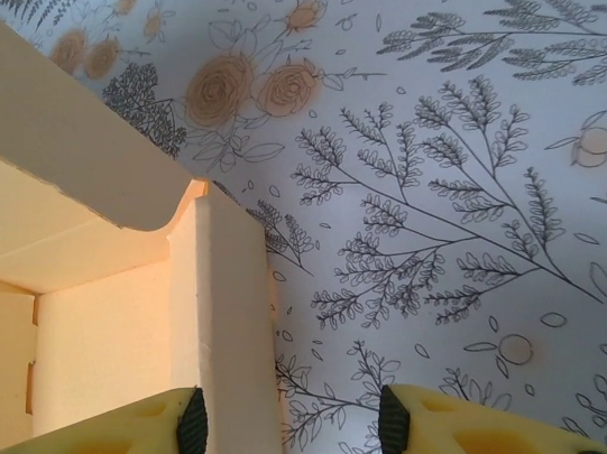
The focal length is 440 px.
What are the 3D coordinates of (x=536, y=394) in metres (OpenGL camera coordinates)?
(0.068, -0.049, -0.127)

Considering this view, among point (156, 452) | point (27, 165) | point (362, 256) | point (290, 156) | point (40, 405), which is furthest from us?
point (40, 405)

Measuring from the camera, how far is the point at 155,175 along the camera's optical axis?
13.0 cm

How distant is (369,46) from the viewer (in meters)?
0.186

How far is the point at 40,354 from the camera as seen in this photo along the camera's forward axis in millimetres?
218

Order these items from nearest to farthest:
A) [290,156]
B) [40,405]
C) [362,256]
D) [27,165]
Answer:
[27,165] < [362,256] < [290,156] < [40,405]

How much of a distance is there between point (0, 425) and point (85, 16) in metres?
0.257

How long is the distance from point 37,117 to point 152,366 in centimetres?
12.2

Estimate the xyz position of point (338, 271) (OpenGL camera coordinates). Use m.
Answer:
(0.013, -0.017, -0.165)

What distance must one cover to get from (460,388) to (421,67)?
118mm

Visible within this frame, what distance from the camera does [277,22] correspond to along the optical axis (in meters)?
0.213

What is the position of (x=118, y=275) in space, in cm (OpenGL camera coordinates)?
(-8.9, -2.3, -20.8)

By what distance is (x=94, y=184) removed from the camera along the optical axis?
0.366 ft

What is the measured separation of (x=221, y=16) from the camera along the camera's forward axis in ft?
0.763

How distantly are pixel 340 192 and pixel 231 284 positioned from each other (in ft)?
0.188

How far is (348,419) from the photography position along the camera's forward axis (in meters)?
0.148

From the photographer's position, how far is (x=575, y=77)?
147 mm

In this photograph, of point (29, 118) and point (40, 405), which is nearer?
point (29, 118)

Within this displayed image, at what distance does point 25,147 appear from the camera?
98mm

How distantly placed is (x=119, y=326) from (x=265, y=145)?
0.108 meters

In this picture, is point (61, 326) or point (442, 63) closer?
point (442, 63)

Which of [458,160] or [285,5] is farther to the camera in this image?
[285,5]

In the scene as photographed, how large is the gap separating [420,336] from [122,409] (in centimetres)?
9.9
